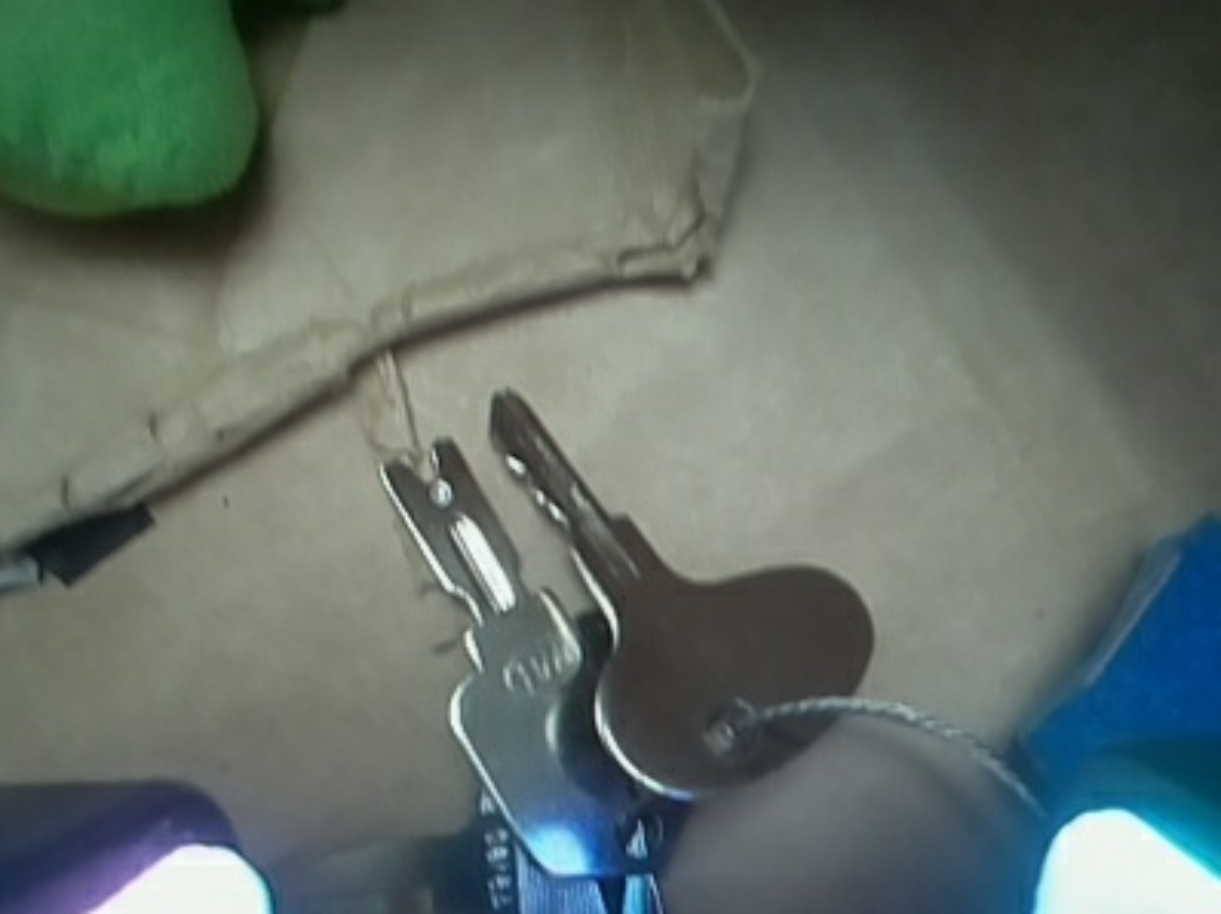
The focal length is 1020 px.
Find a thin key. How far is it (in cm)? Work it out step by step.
Position in the image: (516, 716)
Opposite edges: (440, 444), (577, 876)
Span in the image = sqrt((577 - 440)^2 + (876 - 444)^2) = 453 px
True span ≈ 5.0 cm
Depth = focal length * true span / span in the image = 1020 * 5.0 / 453 = 11.3 cm
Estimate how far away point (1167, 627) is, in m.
0.096
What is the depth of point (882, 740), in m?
0.110
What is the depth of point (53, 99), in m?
0.091
